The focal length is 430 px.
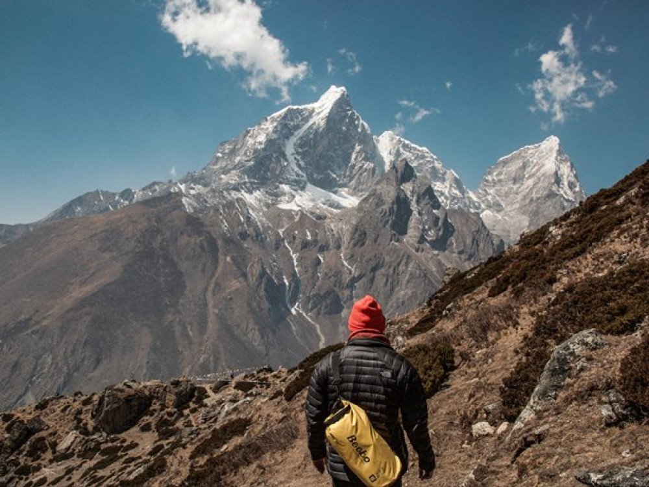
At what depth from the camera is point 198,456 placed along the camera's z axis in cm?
2584

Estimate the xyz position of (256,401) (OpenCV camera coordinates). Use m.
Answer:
(-5.21, 12.14, 33.03)

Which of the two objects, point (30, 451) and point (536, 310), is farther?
point (30, 451)

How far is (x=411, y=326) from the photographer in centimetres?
3072

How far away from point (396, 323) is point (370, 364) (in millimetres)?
29839

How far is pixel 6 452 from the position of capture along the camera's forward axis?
4684 centimetres

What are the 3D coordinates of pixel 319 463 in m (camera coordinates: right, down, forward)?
(-0.08, 3.55, 6.94)

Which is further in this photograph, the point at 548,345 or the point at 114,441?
the point at 114,441

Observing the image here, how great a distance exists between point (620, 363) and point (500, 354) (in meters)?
5.64

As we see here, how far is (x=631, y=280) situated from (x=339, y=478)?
1184 centimetres

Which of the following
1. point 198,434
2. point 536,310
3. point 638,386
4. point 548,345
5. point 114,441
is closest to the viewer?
point 638,386

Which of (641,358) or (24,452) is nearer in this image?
(641,358)

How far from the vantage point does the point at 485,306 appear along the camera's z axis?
2145cm

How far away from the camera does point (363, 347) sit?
6.54 meters

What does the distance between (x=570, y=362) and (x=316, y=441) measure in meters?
6.75

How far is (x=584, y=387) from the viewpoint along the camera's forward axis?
925 cm

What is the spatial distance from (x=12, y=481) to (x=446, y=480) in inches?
1965

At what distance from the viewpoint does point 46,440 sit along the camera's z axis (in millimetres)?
47188

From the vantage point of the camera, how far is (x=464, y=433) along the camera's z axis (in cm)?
1170

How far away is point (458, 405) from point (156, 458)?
26261mm

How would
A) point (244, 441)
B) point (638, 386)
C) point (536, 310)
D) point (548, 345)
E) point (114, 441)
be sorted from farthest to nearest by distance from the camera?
point (114, 441) > point (244, 441) > point (536, 310) > point (548, 345) > point (638, 386)

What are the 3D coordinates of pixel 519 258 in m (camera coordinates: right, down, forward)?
(11.76, 0.92, 25.92)

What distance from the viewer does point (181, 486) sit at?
20547 millimetres
